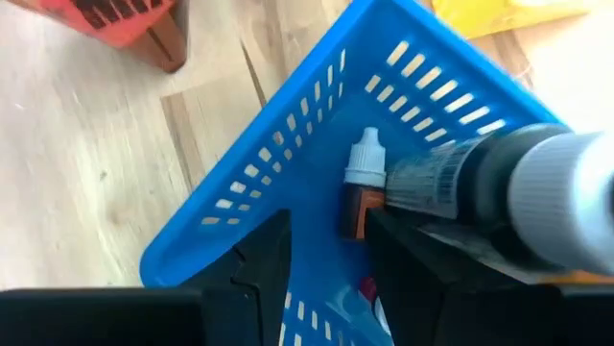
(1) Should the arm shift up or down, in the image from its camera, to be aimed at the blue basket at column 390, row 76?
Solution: Needs to go up.
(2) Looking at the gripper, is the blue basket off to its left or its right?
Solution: My answer: right.
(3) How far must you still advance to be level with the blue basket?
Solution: 3.0 centimeters ahead.
